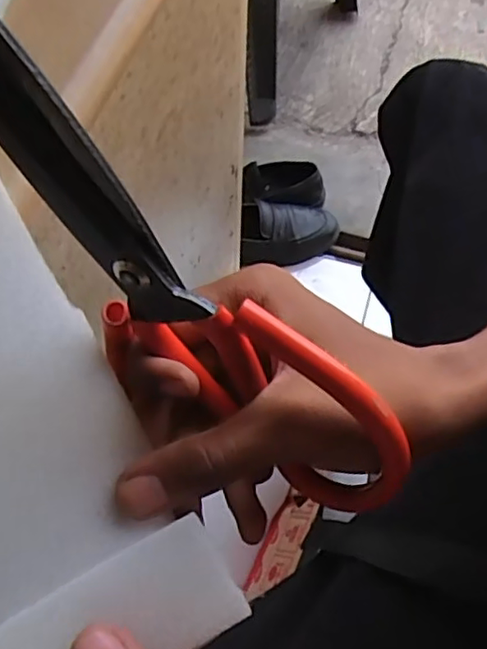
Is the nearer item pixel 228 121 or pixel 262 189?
pixel 228 121

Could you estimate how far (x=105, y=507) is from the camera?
193 millimetres

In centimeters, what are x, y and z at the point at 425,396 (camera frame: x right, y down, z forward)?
(6.1, 2.4, 20.5)

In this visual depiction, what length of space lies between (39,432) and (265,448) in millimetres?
72

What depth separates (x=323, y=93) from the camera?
4.321 ft

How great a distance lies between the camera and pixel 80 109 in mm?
271

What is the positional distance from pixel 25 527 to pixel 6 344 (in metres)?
0.059

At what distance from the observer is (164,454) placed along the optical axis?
0.196m

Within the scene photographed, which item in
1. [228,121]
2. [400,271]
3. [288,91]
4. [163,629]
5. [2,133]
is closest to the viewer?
[2,133]

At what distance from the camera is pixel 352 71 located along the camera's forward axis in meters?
1.356

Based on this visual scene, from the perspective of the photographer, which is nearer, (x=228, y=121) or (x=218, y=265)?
(x=228, y=121)

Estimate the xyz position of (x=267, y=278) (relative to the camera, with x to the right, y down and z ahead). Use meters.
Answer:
(0.008, -0.016, 0.216)

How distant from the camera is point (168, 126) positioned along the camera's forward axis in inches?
17.12

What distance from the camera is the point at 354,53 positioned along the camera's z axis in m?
1.390

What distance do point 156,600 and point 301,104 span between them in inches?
49.04

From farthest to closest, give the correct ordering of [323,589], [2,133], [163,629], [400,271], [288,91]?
[288,91], [400,271], [323,589], [163,629], [2,133]

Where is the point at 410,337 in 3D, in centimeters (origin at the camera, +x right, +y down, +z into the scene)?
(12.9, 1.0, 47.4)

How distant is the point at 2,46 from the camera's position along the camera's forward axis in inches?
5.53

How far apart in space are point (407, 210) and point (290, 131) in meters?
0.775

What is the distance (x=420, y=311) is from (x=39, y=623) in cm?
37.2

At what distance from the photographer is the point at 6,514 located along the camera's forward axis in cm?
18.4

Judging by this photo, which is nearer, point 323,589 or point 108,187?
point 108,187

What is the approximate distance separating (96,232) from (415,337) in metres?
0.350
